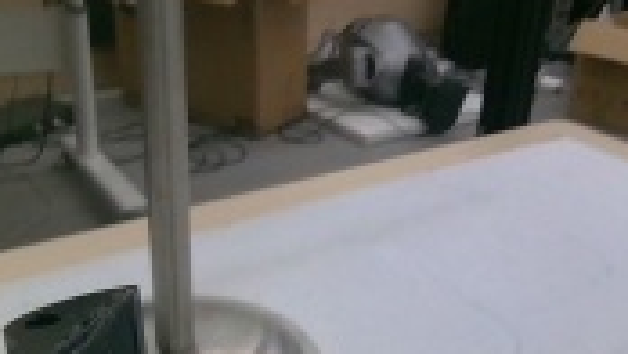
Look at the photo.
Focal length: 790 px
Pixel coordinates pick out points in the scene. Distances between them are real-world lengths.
> how far pixel (550, 240) from pixel (185, 204)
Answer in a sentence.
Measured point to point, pixel (550, 240) and pixel (185, 204) are 0.31 m apart.
> Is pixel (34, 178) more than 1 m from where the picture was taken? (Y/N)
Y
> Tell me the distance from the camera to pixel (337, 164). Answer in a sentence.
The scene depth at pixel (337, 164) is 2.38 m.
> Which sits in front relative to the camera, pixel (5, 16) or pixel (265, 110)? Answer in a sentence.
Of pixel (5, 16) and pixel (265, 110), the shallower in depth is pixel (5, 16).
> How far is pixel (337, 164) to pixel (34, 178)? Answer in a sentence.
Going straight from pixel (337, 164) to pixel (34, 178) covers 0.81 m.
> How far off is pixel (185, 204) from whoever took this picture? Answer in a sentence.
Pixel (185, 204) has a depth from the camera of 0.38 m.
> what's the gap in depth from pixel (402, 301) to pixel (550, 240)
Answer in a sentence.
Measured from the camera, pixel (550, 240) sits behind pixel (402, 301) by 0.09 m.
